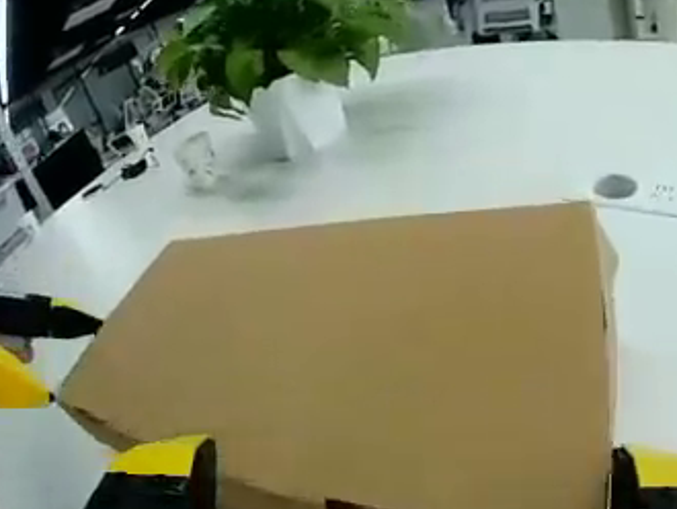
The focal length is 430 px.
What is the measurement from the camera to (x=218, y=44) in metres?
0.537

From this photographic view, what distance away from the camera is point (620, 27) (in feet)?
7.399

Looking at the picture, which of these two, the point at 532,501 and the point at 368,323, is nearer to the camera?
the point at 532,501

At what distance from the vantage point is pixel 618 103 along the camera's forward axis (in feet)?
1.455

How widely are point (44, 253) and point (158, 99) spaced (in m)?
5.082

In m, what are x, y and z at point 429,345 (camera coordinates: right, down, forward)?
(0.031, 0.032, 0.147)

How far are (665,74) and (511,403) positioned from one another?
0.644 m

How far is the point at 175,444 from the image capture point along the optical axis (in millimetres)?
103

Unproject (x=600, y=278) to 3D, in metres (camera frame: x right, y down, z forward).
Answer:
(0.098, 0.009, 0.142)

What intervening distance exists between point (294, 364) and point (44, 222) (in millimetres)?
1499

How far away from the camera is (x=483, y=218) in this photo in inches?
7.76

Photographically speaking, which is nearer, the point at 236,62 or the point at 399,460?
the point at 399,460

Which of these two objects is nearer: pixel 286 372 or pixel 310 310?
pixel 286 372

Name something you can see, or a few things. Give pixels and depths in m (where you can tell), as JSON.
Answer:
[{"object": "plant", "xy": [288, 48], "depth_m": 0.510}, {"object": "box", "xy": [368, 356], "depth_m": 0.155}, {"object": "round cable port", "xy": [616, 187]}]

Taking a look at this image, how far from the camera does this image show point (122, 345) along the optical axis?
0.774 feet

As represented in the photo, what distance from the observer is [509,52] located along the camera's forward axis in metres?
0.790

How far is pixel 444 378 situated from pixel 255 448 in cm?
7.2

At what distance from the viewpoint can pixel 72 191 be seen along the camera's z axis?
229.6 cm
